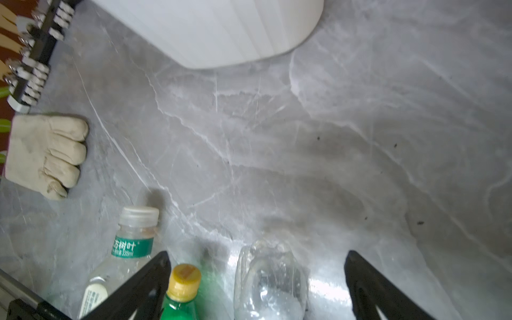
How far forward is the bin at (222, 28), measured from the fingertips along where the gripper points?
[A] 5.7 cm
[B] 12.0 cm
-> [B] 12.0 cm
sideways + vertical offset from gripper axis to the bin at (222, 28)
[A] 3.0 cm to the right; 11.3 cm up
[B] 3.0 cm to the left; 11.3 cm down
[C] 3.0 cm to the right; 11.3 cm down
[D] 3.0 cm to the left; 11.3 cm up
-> [D] 3.0 cm to the left; 11.3 cm up
